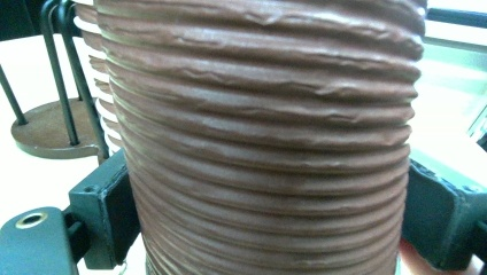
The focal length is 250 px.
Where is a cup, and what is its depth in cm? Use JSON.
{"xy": [264, 143], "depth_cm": 4.4}
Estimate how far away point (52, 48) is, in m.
0.18
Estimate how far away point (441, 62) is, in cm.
130.6
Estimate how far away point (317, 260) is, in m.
0.05
